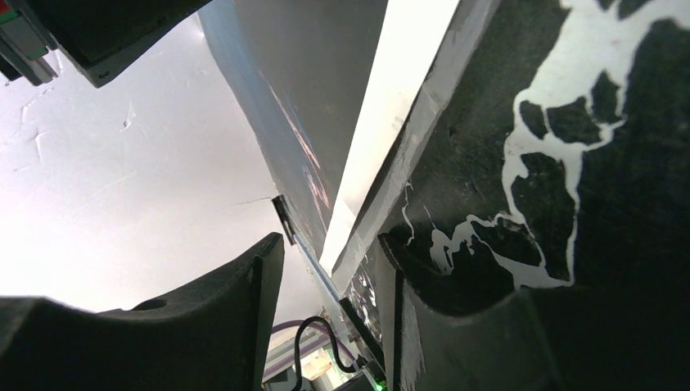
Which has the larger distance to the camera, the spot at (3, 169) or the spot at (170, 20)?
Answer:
spot at (3, 169)
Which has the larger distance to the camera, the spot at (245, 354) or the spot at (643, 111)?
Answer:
spot at (245, 354)
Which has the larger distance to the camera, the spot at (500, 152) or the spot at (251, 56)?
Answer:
spot at (251, 56)
